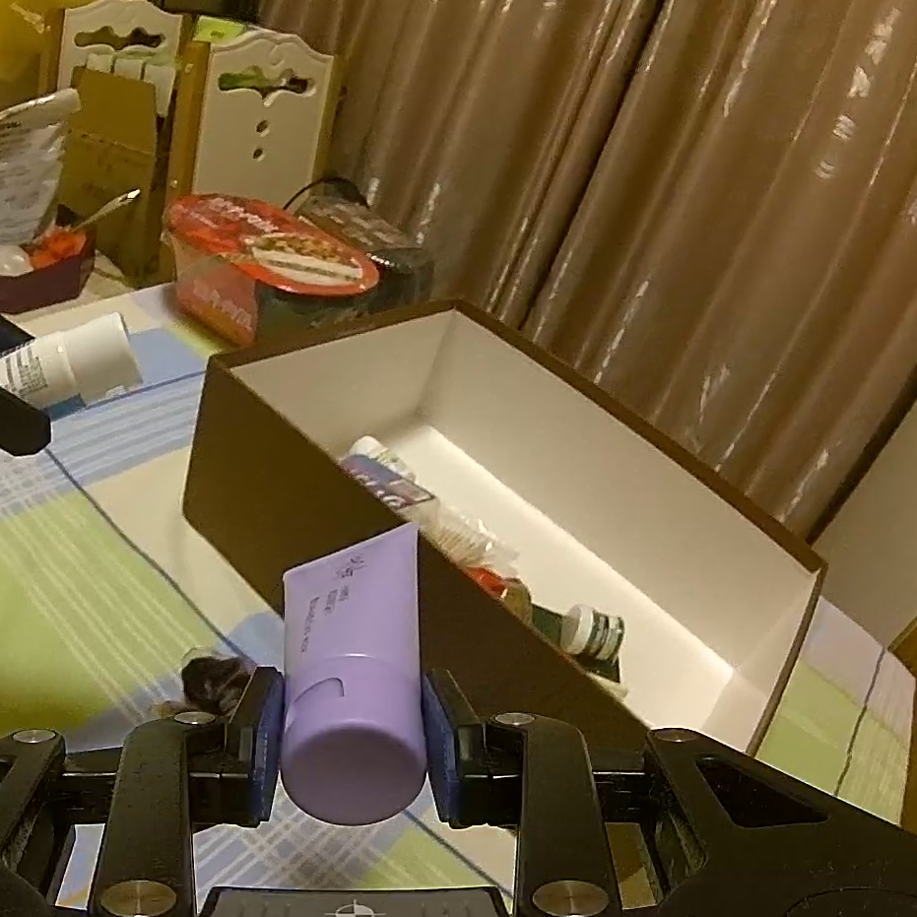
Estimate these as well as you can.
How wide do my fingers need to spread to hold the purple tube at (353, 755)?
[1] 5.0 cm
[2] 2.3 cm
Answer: 2
